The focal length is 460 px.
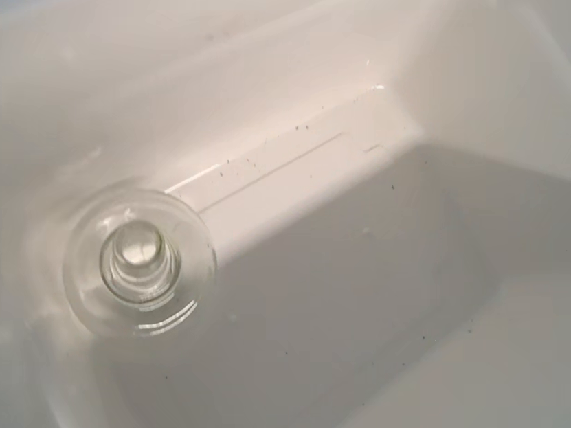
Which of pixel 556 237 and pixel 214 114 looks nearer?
pixel 214 114

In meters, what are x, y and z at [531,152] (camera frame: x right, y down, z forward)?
(0.155, -0.036, 0.306)

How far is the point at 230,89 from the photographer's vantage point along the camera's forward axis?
0.261 m

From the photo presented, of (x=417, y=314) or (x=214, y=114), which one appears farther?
(x=417, y=314)

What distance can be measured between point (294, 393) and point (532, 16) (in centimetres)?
25.1

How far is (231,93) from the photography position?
0.266 m

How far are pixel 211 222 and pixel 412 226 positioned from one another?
0.147 meters

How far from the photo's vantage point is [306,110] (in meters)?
0.333

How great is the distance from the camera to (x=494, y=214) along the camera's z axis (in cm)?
34.2

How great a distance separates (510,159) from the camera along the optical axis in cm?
31.8

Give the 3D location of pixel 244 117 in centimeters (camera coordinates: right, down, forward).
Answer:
(-2.9, -5.8, 30.1)

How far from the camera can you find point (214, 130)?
0.293 m

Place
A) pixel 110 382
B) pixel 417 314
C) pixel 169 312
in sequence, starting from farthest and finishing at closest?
pixel 417 314
pixel 169 312
pixel 110 382

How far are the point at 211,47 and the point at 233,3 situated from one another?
24 mm

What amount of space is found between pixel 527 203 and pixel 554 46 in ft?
0.309

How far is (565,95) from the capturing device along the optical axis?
0.917 feet

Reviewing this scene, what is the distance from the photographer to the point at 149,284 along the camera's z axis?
0.896 feet

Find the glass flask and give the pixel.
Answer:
(141, 260)
